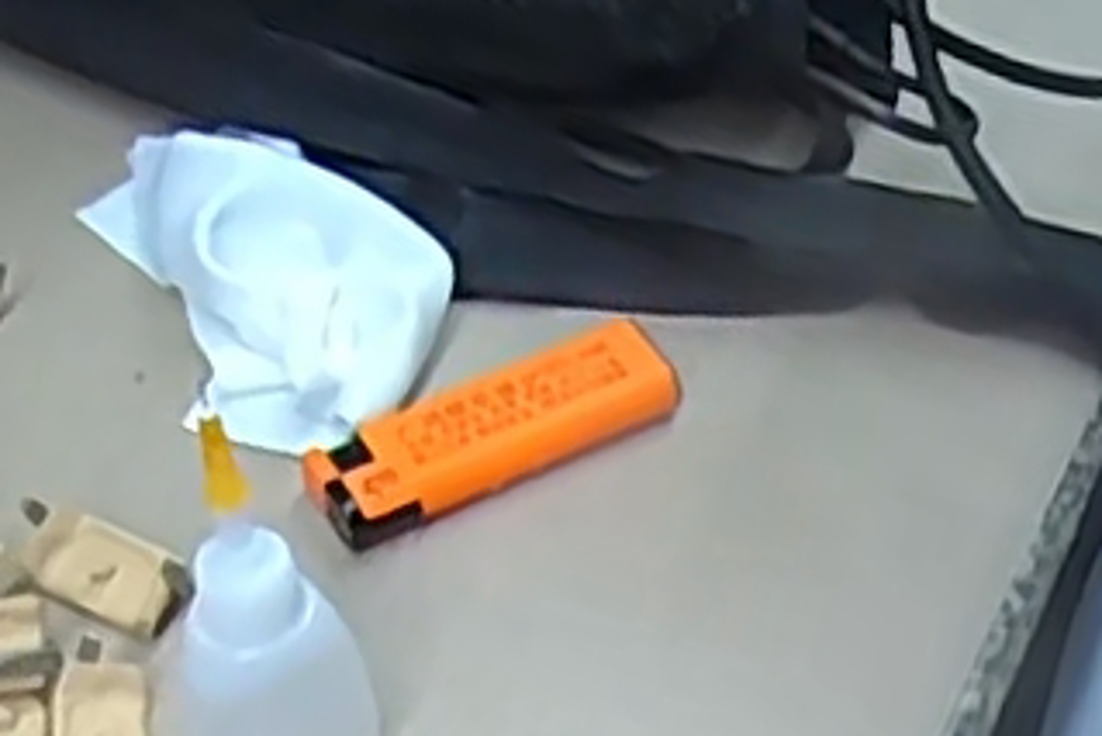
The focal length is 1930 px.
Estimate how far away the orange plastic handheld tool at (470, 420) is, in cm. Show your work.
Opposite edges: (317, 507), (665, 360)
Actual size parallel to the image plane ≈ 8.0 cm
Apparent size = √((665 - 317)² + (507 - 360)²) = 378 px
Distance = focal length × actual size / apparent size = 1930 × 8.0 / 378 = 40.8 cm
